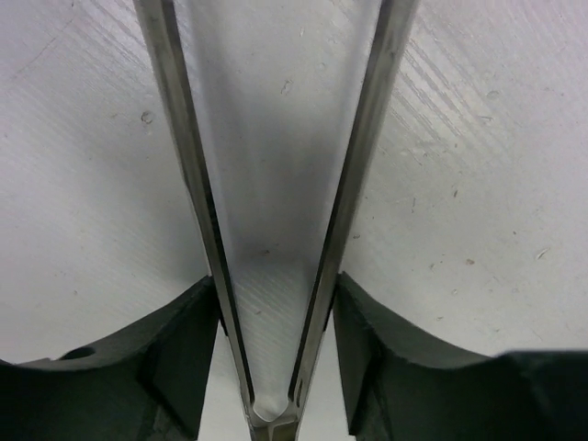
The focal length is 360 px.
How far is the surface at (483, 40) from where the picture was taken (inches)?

4.3

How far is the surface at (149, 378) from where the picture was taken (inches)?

3.0

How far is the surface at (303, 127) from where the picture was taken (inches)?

4.8

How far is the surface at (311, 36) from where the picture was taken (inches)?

4.3

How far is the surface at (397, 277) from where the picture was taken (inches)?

5.9

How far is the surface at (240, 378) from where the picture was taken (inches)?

7.0

